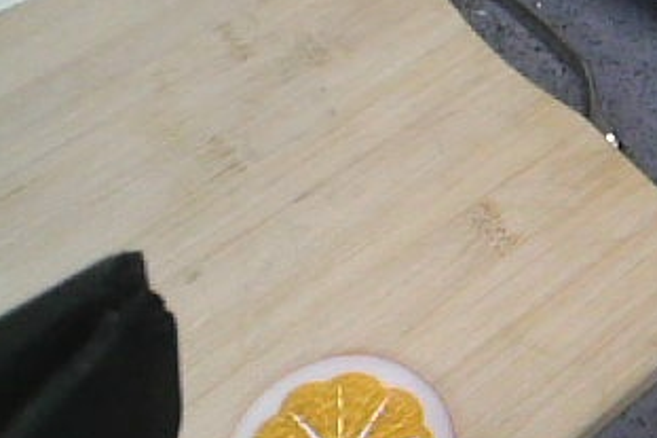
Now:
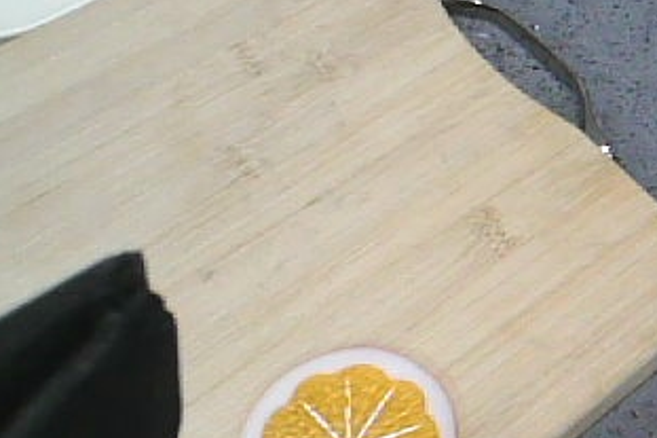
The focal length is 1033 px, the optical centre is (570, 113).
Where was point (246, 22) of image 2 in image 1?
[231, 1]
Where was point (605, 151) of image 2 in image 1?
[610, 139]
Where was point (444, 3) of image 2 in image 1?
out of view
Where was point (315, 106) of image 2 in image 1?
[305, 92]
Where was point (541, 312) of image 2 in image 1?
[544, 314]
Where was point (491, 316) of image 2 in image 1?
[491, 319]
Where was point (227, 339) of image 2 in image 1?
[212, 344]
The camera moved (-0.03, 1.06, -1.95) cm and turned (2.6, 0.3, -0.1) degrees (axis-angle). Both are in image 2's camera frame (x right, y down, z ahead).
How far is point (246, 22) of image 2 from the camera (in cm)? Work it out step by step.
Same point in image 1: (231, 1)
Lens distortion: small
Corrected for the turn = (231, 1) rotated by (-2.6, -0.3, 0.1) degrees = (226, 47)
Disparity in y = 47 − 22 = 25 px
Pixels from centre = 47 − 113 = -66 px
Depth = (focal length × move down − pixels from centre × move ahead) / disparity = (1033 × 1.06 − (-66) × (-1.95)) / 25 = (1094.98 − 128.7) / 25 = 966.28 / 25 = 38.7 cm
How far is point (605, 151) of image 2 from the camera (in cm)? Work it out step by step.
Same point in image 1: (610, 139)
Lens distortion: small
Corrected for the turn = (610, 139) rotated by (-2.6, -0.3, 0.1) degrees = (605, 186)
Disparity in y = 186 − 151 = 35 px
Pixels from centre = 186 − 113 = 73 px
Depth = (focal length × move down − pixels from centre × move ahead) / disparity = (1033 × 1.06 − 73 × (-1.95)) / 35 = (1094.98 − (-142.35)) / 35 = 1237.33 / 35 = 35.4 cm
